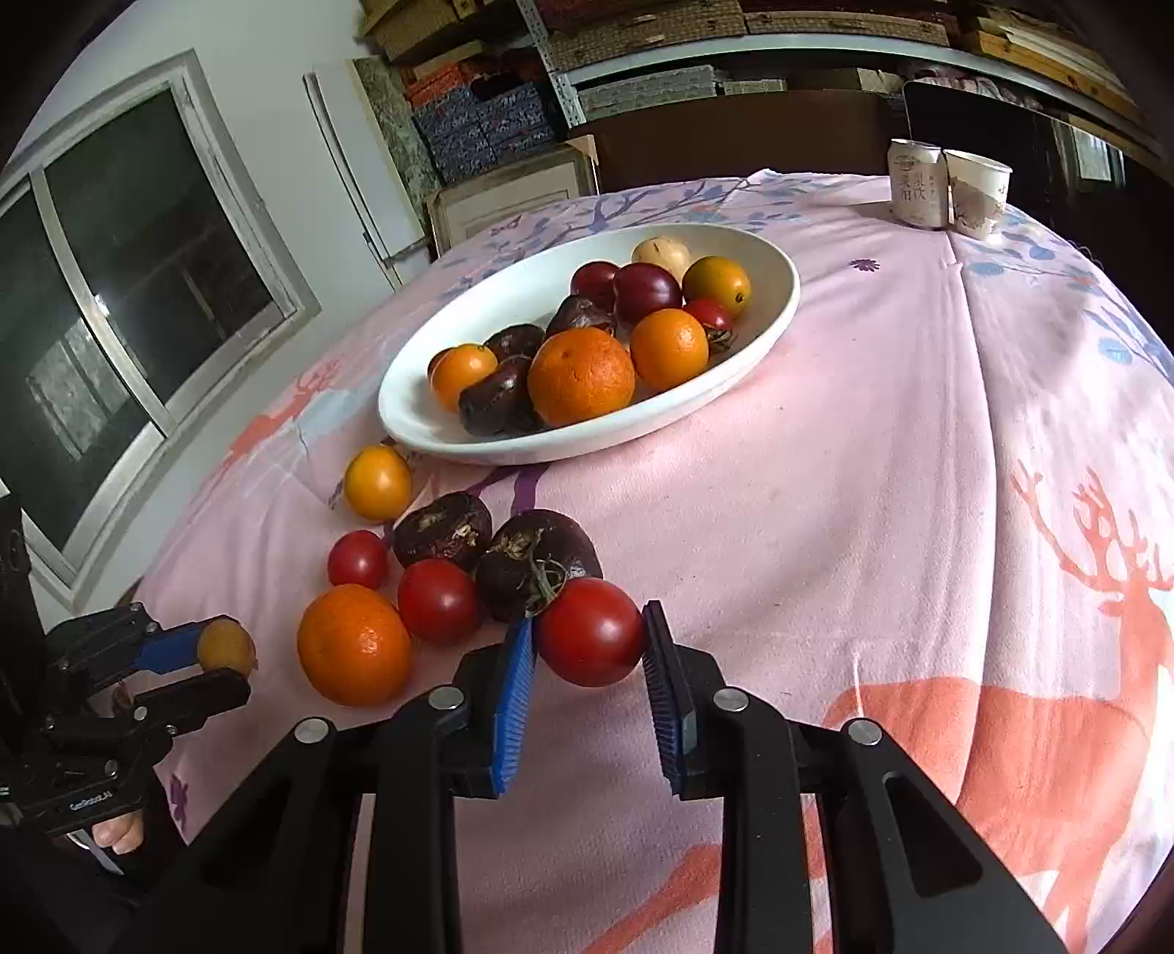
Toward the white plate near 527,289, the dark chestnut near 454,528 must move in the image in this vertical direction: up.
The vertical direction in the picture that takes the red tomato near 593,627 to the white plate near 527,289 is up.
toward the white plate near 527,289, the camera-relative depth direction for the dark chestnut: farther
